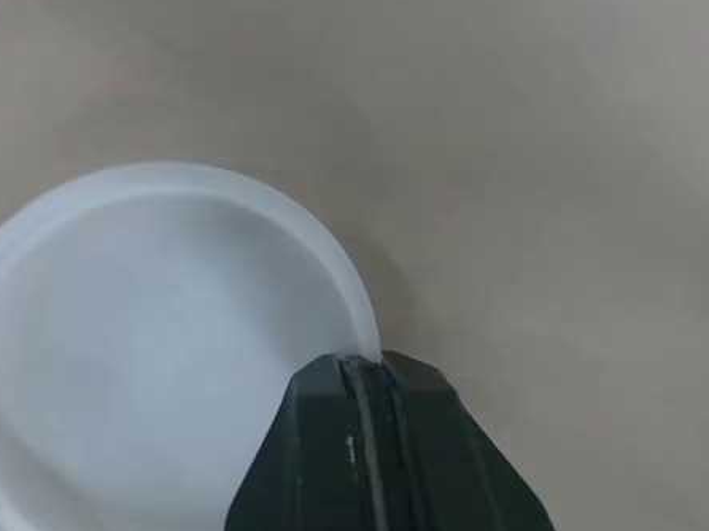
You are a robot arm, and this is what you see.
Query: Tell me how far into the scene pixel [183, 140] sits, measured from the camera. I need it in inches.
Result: Approximately 4.0 in
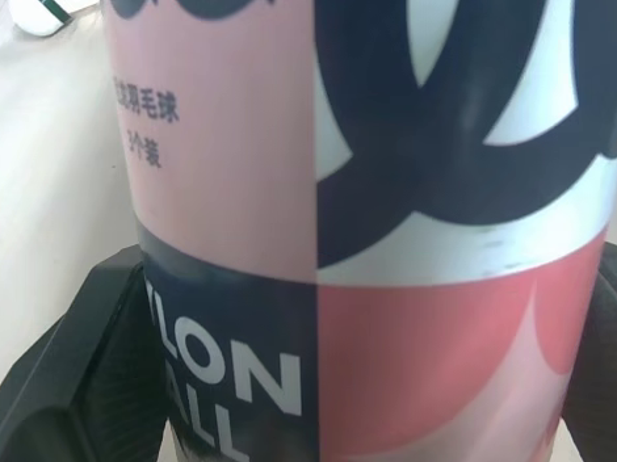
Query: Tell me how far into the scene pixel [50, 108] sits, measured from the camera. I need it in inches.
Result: Approximately 9.5 in
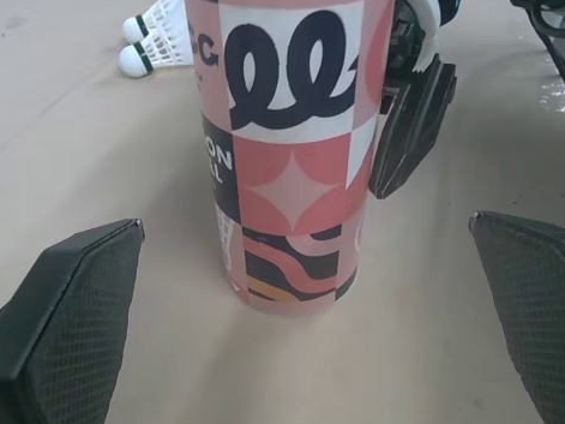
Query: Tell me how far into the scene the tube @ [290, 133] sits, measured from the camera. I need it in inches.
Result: Approximately 5.8 in
